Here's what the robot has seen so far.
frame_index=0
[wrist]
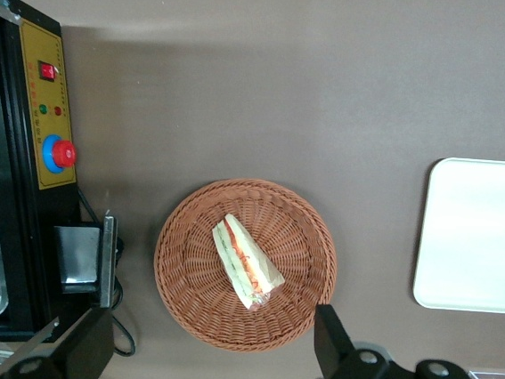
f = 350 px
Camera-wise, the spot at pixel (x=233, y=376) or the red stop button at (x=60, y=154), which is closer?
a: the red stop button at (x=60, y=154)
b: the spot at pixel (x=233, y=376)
a
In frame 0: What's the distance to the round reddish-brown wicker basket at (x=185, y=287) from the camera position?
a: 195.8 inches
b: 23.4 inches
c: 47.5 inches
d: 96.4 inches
b
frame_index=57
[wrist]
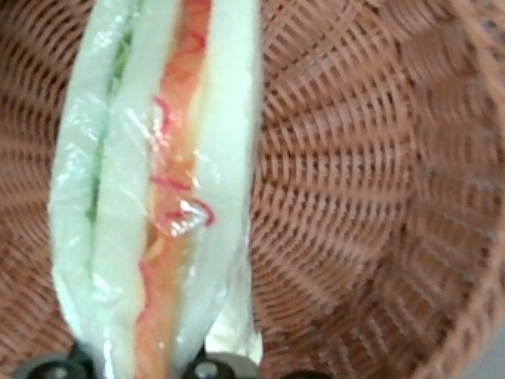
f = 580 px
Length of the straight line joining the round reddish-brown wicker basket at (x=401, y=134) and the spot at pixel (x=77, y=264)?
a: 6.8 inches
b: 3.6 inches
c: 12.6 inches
a
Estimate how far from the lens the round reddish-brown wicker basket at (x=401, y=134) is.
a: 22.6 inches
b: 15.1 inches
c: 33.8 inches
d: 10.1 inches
d
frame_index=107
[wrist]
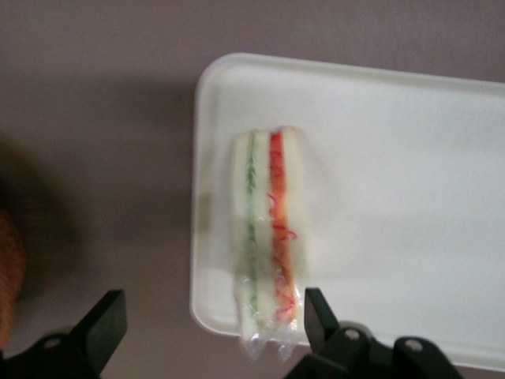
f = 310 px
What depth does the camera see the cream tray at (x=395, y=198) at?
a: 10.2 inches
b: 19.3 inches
a
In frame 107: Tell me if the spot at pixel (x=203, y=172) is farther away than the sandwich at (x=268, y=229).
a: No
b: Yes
b
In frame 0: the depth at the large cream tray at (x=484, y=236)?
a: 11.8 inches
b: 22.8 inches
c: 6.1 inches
b
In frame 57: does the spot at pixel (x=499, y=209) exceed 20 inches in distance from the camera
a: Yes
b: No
b
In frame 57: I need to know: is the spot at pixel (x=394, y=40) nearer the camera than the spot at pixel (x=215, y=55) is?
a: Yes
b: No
b
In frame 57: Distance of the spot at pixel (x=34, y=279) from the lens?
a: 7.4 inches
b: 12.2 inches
b
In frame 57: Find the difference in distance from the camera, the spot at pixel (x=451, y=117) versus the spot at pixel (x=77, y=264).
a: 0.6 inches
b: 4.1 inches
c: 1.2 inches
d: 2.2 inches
b
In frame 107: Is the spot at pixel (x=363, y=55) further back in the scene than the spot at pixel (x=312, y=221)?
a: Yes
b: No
b
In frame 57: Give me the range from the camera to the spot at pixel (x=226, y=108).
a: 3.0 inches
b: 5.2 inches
b
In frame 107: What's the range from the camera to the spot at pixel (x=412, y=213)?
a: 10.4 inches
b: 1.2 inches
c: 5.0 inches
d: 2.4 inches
a
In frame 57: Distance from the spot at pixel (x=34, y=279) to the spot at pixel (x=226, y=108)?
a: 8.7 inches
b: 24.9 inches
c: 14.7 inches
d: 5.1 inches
a
